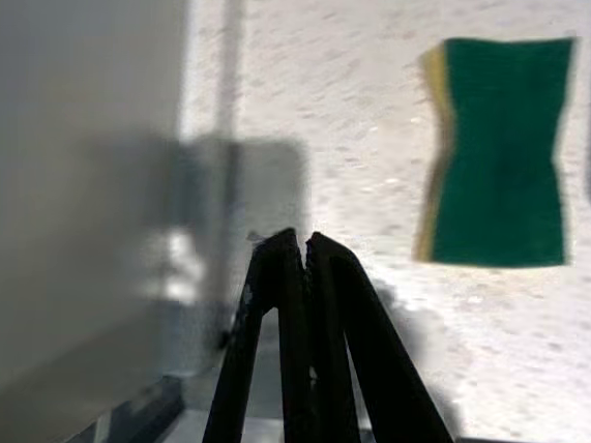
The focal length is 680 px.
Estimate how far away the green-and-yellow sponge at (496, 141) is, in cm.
28.4
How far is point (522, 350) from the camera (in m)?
0.284
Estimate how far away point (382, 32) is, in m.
0.291
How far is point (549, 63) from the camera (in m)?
0.278
